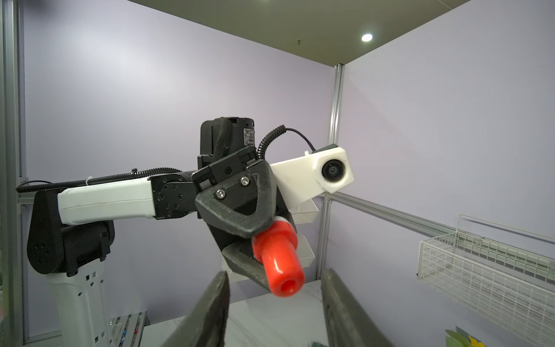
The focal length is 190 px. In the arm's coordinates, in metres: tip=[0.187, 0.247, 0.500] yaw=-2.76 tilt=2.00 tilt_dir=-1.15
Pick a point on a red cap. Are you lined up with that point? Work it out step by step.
Red cap: pixel (274, 243)
Going straight down, the gripper lands at: (275, 280)
Offset right in the image ≈ -0.001 m
Offset up in the image ≈ 0.005 m
Image right, in the arm's axes = (cos(yaw), sin(yaw)) = (cos(-2.76), sin(-2.76)) = (-0.928, -0.372)
Image up, in the arm's axes = (-sin(yaw), cos(yaw)) = (0.372, -0.928)
Move = offset right × image right + offset up × image up = -0.001 × (-0.928, -0.372) + 0.005 × (0.372, -0.928) = (0.003, -0.004) m
Goal = tip + move = (0.187, 0.247) + (0.003, -0.004) = (0.190, 0.243) m
Length of the move = √(0.003² + (-0.004)²) = 0.005 m
Lined up (within 0.02 m)? 0.005 < 0.02, so yes
